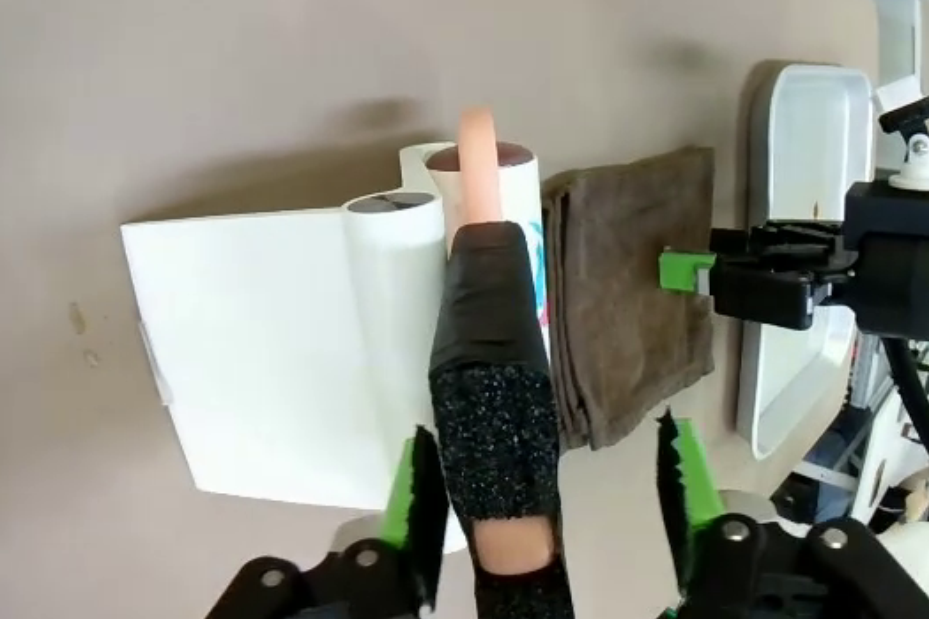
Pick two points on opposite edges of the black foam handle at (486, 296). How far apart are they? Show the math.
Actual size ≈ 1.9 cm
Opposite edges: (443, 295), (535, 298)
Apparent size = √((535 - 443)² + (298 - 295)²) = 92 px
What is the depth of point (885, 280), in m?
0.291
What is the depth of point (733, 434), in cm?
57.8
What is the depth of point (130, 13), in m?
0.162
